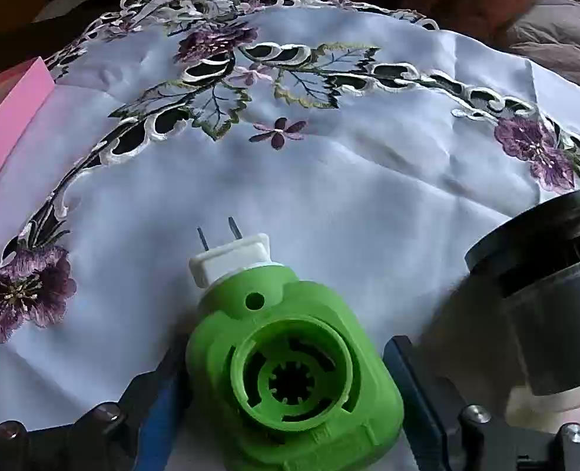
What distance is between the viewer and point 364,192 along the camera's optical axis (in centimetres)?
15.0

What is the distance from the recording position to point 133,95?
0.668 ft

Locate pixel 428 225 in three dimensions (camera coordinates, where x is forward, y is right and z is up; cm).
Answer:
(14.1, 5.7, 0.4)

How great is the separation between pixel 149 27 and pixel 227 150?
0.638ft

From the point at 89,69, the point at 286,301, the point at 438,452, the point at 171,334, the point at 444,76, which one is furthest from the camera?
the point at 89,69

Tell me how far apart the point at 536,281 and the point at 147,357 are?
5.00 inches

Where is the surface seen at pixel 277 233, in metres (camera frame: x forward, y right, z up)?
(0.139, -0.005, 0.001)

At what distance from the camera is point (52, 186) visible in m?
0.164

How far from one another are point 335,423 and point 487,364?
2.73 inches

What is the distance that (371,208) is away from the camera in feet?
0.477

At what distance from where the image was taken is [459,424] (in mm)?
70

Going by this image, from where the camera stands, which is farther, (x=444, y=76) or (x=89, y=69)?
(x=89, y=69)

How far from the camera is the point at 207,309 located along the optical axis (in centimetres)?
9.7

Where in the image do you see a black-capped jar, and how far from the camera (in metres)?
(556, 299), 0.083 metres

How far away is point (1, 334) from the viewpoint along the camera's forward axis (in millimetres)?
111

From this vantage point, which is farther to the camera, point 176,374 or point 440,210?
point 440,210

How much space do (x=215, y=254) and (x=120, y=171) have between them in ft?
0.281

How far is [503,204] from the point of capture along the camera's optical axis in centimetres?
14.7
